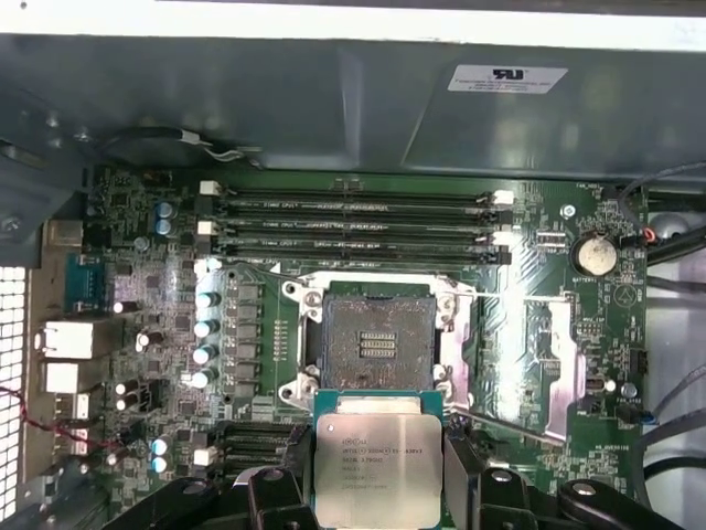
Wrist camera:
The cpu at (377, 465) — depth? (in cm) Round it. 15 centimeters
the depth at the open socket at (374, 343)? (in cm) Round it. 23 centimeters
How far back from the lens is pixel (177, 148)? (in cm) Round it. 20 centimeters
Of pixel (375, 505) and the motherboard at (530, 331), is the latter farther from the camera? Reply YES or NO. YES
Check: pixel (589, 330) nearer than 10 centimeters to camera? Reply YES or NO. NO
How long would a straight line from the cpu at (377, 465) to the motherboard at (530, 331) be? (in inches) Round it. 5 inches
